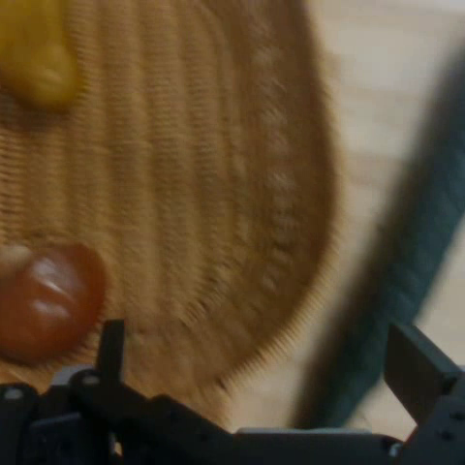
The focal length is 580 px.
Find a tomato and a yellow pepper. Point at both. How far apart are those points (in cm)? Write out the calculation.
Tomato: at (46, 303), depth ≈ 34.1 cm
Yellow pepper: at (35, 49), depth ≈ 37.1 cm
Difference in the image plane ≈ 15.7 cm
Depth difference = 37.1 − 34.1 = 3.0 cm
Straight-line distance = √(difference in the image plane² + depth difference²) = √(15.7² + 3.0²) = 16.0 cm
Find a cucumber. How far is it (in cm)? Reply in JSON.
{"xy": [417, 263], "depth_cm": 36.6}
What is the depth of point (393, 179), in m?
0.40
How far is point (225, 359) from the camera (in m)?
0.34
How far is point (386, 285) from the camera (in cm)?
37.3
